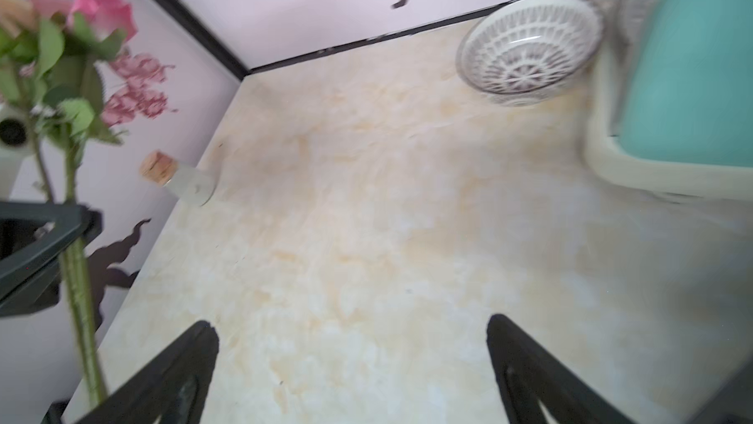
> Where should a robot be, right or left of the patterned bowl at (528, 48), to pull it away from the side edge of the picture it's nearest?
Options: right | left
left
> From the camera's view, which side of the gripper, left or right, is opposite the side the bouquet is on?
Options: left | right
right
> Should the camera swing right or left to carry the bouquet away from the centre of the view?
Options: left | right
right
